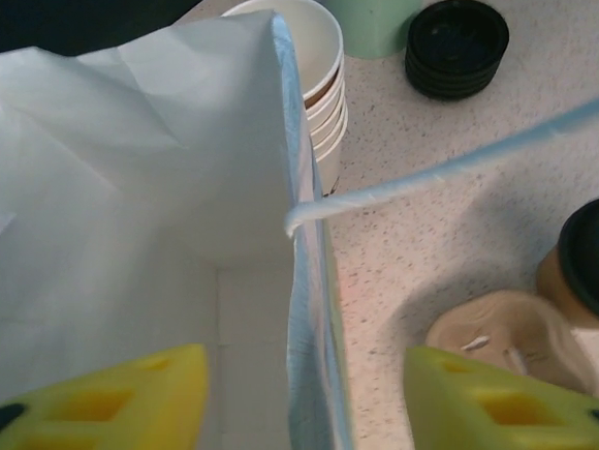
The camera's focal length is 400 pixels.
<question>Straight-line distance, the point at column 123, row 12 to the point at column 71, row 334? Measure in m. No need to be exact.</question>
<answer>It comes to 0.42 metres.</answer>
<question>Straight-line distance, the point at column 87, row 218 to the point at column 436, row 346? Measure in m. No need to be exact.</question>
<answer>It comes to 0.24 metres.</answer>
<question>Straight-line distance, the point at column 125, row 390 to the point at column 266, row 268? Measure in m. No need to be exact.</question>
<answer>It comes to 0.29 metres.</answer>
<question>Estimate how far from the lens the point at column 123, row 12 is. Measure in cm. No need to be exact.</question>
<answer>46 centimetres from the camera.</answer>
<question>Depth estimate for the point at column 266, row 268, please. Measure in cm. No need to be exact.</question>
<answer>36 centimetres from the camera.</answer>
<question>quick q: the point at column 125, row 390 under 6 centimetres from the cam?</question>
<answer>No.</answer>
